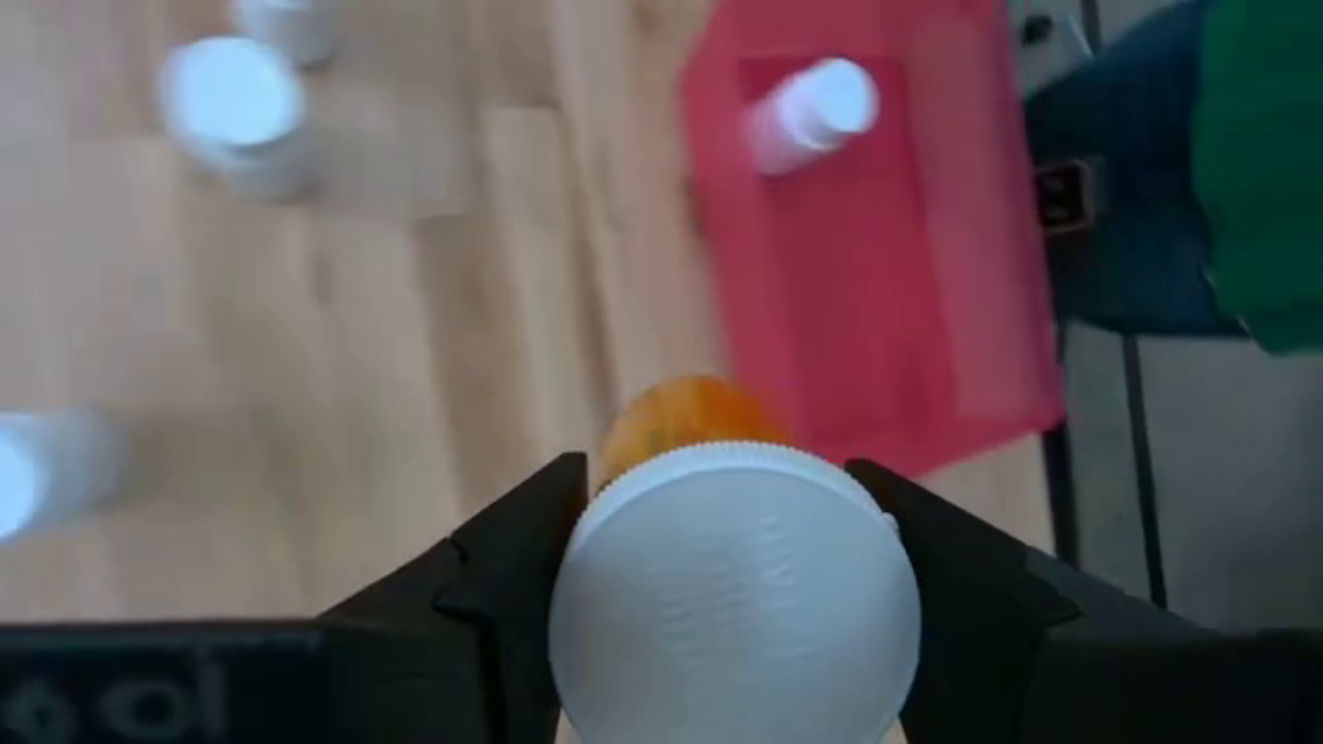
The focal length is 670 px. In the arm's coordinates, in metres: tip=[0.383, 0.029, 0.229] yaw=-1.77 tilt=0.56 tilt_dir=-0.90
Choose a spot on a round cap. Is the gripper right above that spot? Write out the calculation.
Round cap: pixel (736, 596)
Going straight down, the gripper lands at: (509, 450)
Gap right in the image: about -0.014 m, after correcting for the viewing angle (in raw pixels, the point is right of the landing spot)
Gap up in the image: about -0.008 m
Image right, in the arm's axes = (cos(yaw), sin(yaw)) = (cos(-1.77), sin(-1.77)) = (-0.198, -0.980)
Image up, in the arm's axes = (-sin(yaw), cos(yaw)) = (0.980, -0.198)
Move = gap right * image right + gap up * image up = -0.014 * (-0.198, -0.980) + (-0.008) * (0.980, -0.198) = (-0.005, 0.015) m
Goal = tip + move = (0.383, 0.029) + (-0.005, 0.015) = (0.378, 0.044) m
Length of the move = sqrt((-0.005)^2 + 0.015^2) = 0.016 m
Lined up (within 0.02 m)? 0.016 < 0.02, so yes
